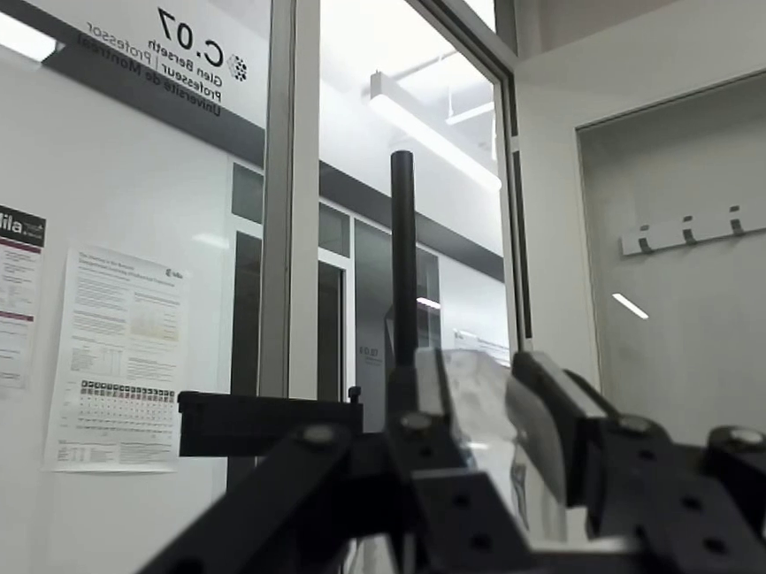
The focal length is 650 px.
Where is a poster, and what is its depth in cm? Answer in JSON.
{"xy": [122, 352], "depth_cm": 256.1}
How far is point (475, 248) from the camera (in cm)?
440.1
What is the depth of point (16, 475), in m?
2.175
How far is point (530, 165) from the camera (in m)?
2.375
